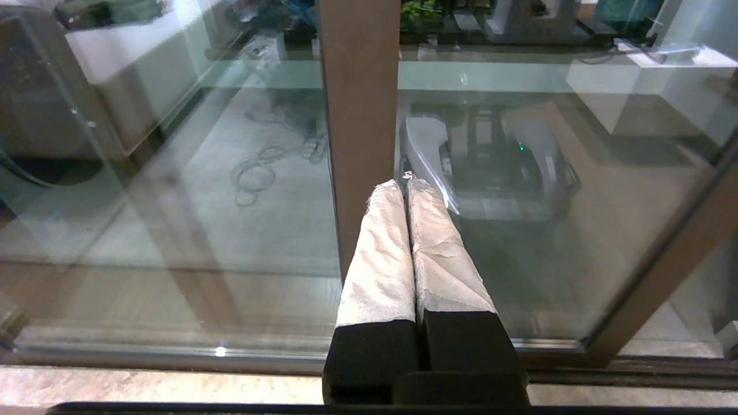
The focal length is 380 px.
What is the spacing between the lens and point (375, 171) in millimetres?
355

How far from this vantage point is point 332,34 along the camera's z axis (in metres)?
0.26

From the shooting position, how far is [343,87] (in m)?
0.29

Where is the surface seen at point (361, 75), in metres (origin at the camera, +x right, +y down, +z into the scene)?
(-0.006, -0.105, 0.287)

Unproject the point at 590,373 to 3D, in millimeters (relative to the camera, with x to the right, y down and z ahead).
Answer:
(475, 346, 804)

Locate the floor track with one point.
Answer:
(633, 370)

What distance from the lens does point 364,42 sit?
27.0 centimetres

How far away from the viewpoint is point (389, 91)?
298 millimetres

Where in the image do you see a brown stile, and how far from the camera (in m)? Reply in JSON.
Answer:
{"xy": [360, 115], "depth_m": 0.312}

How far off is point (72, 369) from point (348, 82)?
899 millimetres

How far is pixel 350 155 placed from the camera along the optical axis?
0.34 m

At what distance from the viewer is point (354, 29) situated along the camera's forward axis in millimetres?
263

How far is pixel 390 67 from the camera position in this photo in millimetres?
284
